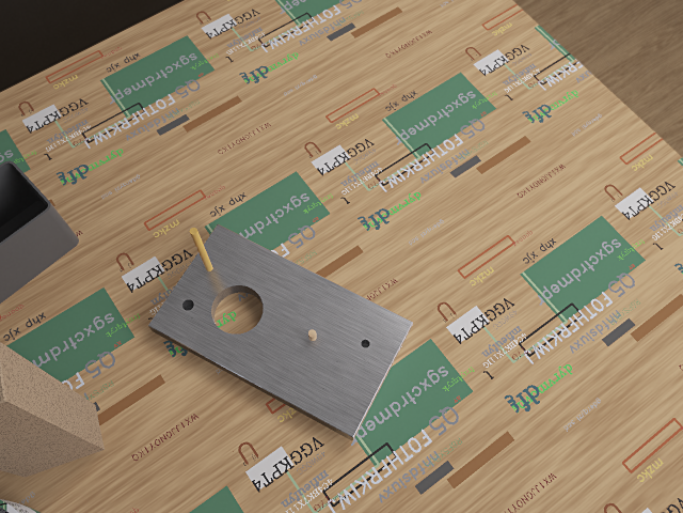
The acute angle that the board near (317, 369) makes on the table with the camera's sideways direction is 28 degrees.
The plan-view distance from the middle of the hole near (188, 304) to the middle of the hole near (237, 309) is 0.03 m.
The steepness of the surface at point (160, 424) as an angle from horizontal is 0 degrees.
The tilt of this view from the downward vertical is 24 degrees.
